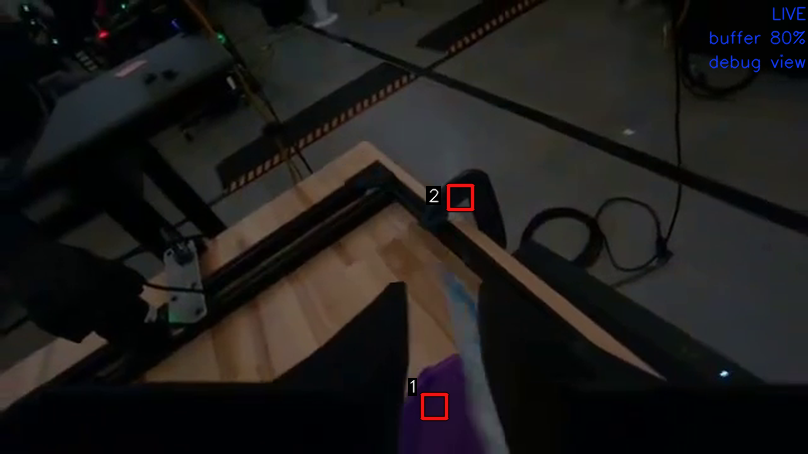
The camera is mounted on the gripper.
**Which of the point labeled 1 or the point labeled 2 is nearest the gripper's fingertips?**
Should be the point labeled 1.

